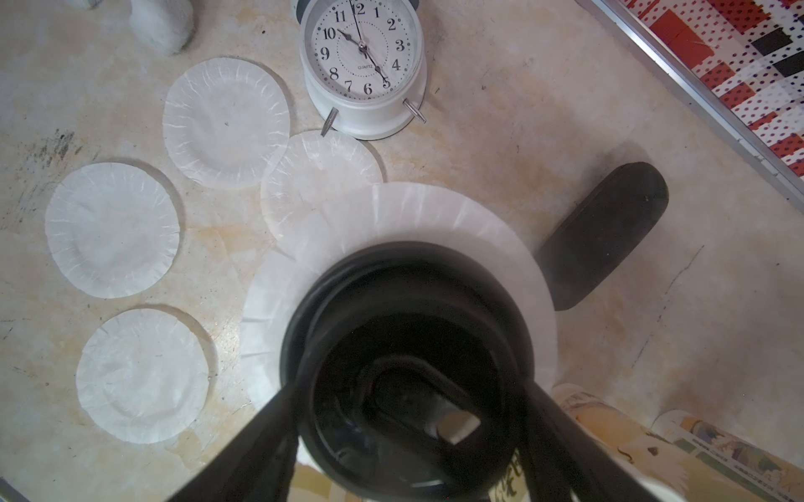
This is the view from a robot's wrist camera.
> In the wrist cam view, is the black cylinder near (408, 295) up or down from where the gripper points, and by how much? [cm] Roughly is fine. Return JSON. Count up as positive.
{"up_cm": 4}
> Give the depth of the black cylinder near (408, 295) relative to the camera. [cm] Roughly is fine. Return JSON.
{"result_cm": 8}
